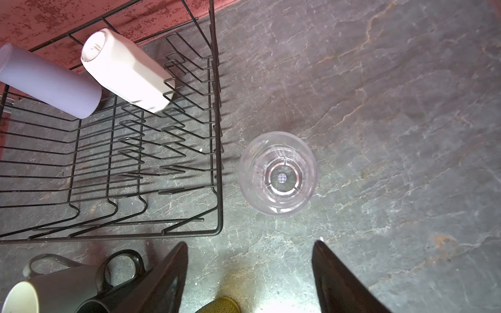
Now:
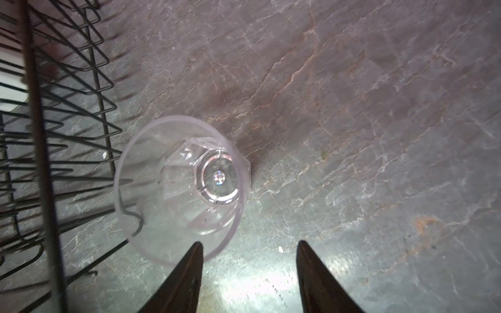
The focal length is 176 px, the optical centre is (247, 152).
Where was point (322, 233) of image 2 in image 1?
[356, 232]
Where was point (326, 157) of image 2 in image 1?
[364, 177]
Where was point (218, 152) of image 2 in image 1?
[283, 161]
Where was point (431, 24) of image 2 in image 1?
[454, 96]
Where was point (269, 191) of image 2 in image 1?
[317, 194]
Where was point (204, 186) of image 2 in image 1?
[270, 182]
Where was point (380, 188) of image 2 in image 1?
[406, 207]
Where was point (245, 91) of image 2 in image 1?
[308, 122]
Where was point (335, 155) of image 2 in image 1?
[372, 177]
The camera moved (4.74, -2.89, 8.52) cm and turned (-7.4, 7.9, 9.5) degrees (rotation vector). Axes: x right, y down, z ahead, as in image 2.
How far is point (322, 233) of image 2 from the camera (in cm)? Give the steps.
In image 1: (356, 232)
Lens distortion: small, but non-square pixels can throw off triangulation
Estimated depth ≈ 17.1 cm
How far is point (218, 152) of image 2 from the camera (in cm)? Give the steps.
In image 1: (283, 161)
Lens distortion: small
Without the rotation = (283, 161) rotated by (7.4, -7.9, -9.5) degrees = (258, 134)
Disparity in x = 258 - 218 = 40 px
Pixels from centre = 258 - 247 = 11 px
Depth = (focal length · move right - pixels from centre · move ahead) / disparity = (176 · 4.74 - 11 · 8.52) / 40 = (834.24 - 93.72) / 40 = 740.52 / 40 = 18.5 cm
